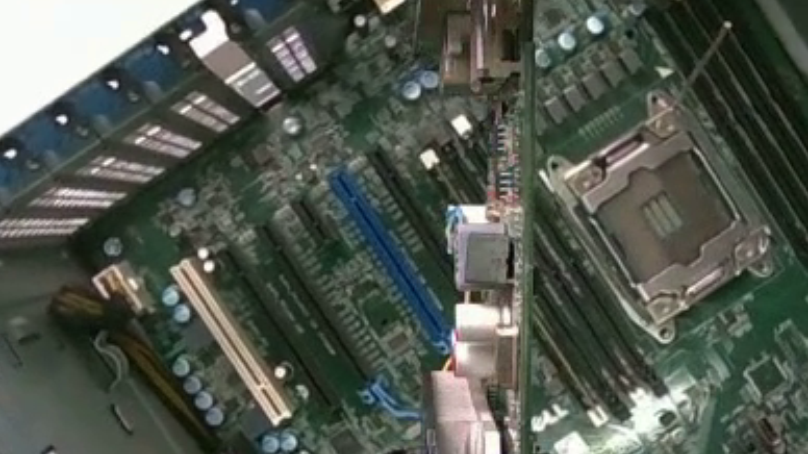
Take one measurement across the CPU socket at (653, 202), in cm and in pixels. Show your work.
Real span ≈ 8.3 cm
Edges: (613, 142), (712, 291)
Apparent span = sqrt((712 - 613)^2 + (291 - 142)^2) = 179 px
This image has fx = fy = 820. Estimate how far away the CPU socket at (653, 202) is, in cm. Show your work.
Depth = focal length * real span / apparent span = 820 * 8.3 / 179 = 38.0 cm
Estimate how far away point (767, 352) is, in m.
0.387
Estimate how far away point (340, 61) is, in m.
0.379
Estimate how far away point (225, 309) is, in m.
0.377
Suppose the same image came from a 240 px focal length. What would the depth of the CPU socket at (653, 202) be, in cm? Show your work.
Depth = focal length * real span / apparent span = 240 * 8.3 / 179 = 11.1 cm
